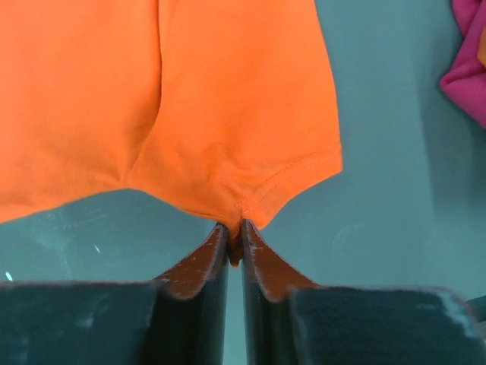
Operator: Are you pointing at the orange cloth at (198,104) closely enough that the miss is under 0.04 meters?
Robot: yes
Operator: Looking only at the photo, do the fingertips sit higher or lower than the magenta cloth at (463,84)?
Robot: lower
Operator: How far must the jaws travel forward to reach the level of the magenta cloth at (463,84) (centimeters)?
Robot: about 10.7 centimeters
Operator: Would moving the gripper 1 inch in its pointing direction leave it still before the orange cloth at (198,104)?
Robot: yes
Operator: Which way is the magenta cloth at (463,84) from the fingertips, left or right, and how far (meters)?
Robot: 0.160 meters right
